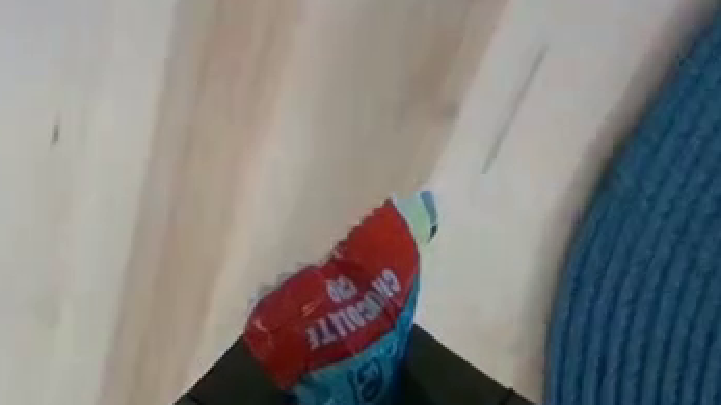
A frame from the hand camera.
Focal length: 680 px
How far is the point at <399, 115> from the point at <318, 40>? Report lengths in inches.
1.0 inches
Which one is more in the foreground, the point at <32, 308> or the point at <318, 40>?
the point at <318, 40>
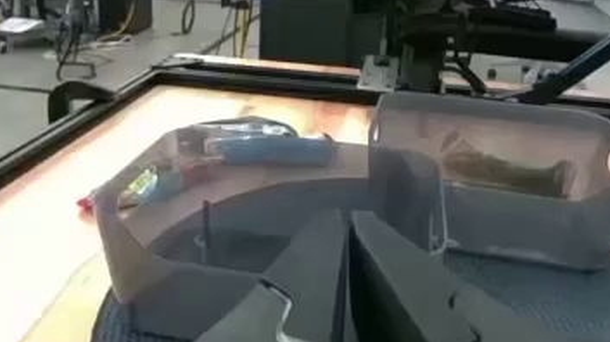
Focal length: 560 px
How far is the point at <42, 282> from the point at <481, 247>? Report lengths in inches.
14.5 inches
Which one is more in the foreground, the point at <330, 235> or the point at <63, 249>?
the point at <330, 235>
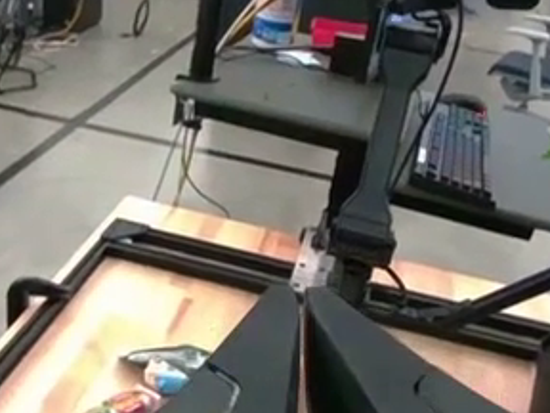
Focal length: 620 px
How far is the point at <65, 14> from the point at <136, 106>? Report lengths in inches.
48.9 inches
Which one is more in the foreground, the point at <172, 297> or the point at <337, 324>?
the point at <337, 324>
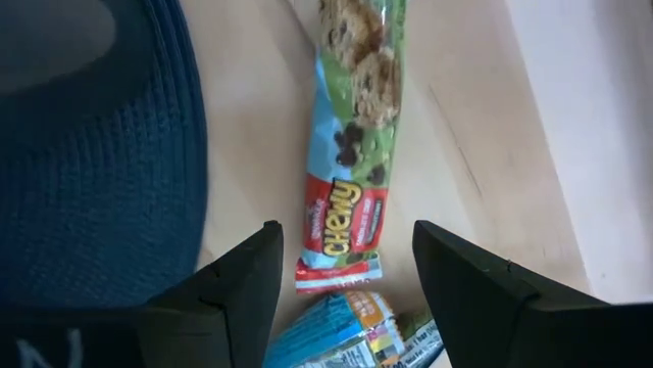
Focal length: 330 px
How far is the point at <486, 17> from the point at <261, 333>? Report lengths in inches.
5.4 inches
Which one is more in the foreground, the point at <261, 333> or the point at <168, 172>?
the point at <261, 333>
